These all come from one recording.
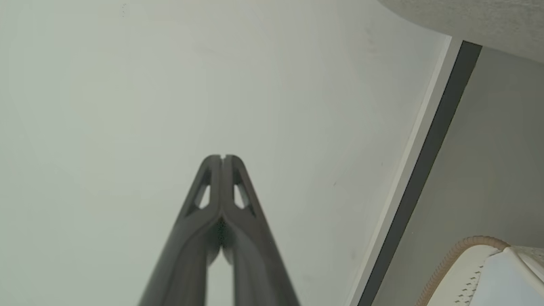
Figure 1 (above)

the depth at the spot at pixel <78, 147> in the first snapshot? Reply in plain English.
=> The spot at pixel <78, 147> in the first snapshot has a depth from the camera of 563 millimetres.
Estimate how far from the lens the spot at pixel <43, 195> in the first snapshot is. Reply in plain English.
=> The estimated depth of the spot at pixel <43, 195> in the first snapshot from the camera is 592 millimetres.
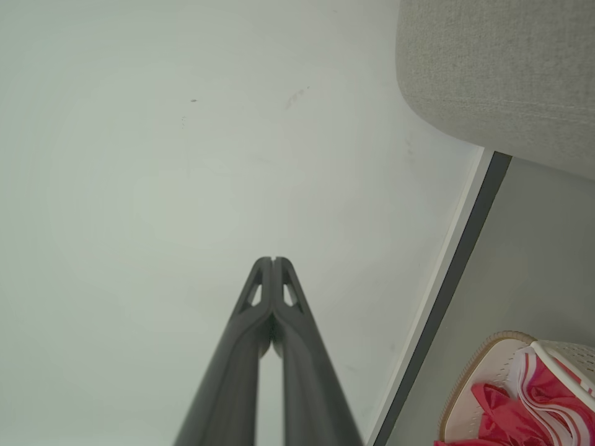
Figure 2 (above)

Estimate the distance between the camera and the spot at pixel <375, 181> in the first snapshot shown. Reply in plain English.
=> The estimated depth of the spot at pixel <375, 181> in the first snapshot shown from the camera is 746 millimetres.
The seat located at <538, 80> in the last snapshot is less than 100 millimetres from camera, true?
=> no
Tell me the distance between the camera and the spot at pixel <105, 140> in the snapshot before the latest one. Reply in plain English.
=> The distance from the camera to the spot at pixel <105, 140> in the snapshot before the latest one is 568 millimetres.
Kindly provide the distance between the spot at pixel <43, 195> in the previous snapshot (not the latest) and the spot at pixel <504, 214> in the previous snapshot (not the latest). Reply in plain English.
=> The segment joining the spot at pixel <43, 195> in the previous snapshot (not the latest) and the spot at pixel <504, 214> in the previous snapshot (not the latest) has a length of 827 millimetres.
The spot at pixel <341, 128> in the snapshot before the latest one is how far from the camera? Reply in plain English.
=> The camera's distance to the spot at pixel <341, 128> in the snapshot before the latest one comes out to 665 millimetres.
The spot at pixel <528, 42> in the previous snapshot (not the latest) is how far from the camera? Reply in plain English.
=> The distance between the lens and the spot at pixel <528, 42> in the previous snapshot (not the latest) is 231 millimetres.
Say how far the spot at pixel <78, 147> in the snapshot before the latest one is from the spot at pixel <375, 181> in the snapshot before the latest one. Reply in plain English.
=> The Euclidean distance from the spot at pixel <78, 147> in the snapshot before the latest one to the spot at pixel <375, 181> in the snapshot before the latest one measures 605 millimetres.
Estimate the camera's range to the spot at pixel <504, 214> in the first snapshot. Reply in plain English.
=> The spot at pixel <504, 214> in the first snapshot is at a depth of 584 millimetres.
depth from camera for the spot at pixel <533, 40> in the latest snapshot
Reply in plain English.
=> The distance between the lens and the spot at pixel <533, 40> in the latest snapshot is 193 millimetres.
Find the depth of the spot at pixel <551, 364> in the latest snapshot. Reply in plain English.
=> Looking through the camera, the spot at pixel <551, 364> in the latest snapshot is about 345 millimetres away.
